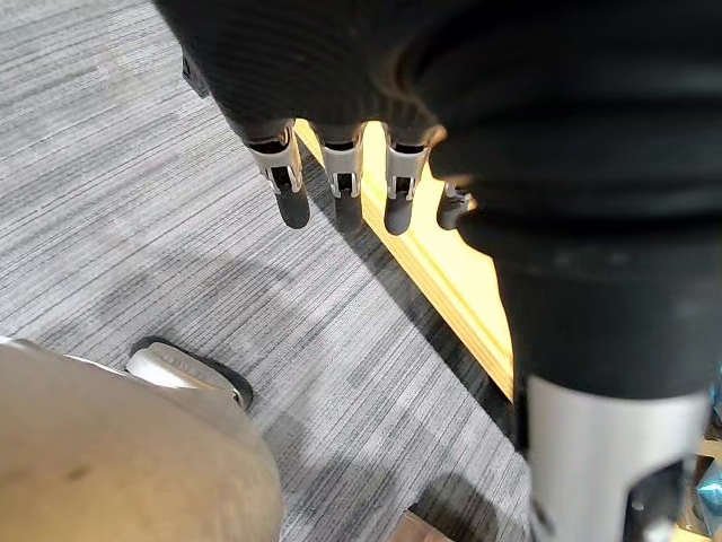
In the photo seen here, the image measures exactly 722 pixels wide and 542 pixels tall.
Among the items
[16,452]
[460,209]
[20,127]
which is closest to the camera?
[16,452]

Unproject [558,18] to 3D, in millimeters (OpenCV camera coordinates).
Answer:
(24, -34, 43)

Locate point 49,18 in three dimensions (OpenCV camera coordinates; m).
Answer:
(-0.539, -0.443, 0.555)

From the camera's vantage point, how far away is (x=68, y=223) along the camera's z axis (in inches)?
19.99

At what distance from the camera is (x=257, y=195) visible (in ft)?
2.031

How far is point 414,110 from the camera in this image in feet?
0.268

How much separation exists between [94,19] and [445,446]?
99.8 centimetres

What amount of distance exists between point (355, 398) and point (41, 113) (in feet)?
2.237

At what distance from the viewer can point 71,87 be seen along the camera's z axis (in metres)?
0.549

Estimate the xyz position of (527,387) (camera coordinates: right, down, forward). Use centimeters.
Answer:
(3.0, 2.0, 6.4)

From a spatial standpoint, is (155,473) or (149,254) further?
(149,254)

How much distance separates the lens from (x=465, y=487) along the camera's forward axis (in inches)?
25.98

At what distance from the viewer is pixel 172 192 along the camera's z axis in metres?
0.569

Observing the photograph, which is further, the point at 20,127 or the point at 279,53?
the point at 20,127

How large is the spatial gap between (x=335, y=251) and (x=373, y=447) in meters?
0.362

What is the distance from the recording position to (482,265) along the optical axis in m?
0.530

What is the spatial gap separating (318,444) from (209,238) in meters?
0.388

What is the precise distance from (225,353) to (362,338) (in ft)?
0.775

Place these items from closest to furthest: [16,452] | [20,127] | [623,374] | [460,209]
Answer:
[623,374]
[16,452]
[460,209]
[20,127]

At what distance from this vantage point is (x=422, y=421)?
64.9 centimetres

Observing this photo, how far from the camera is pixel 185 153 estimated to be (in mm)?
591

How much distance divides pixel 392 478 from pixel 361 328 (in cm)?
26.8

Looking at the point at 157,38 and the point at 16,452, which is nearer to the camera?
the point at 16,452
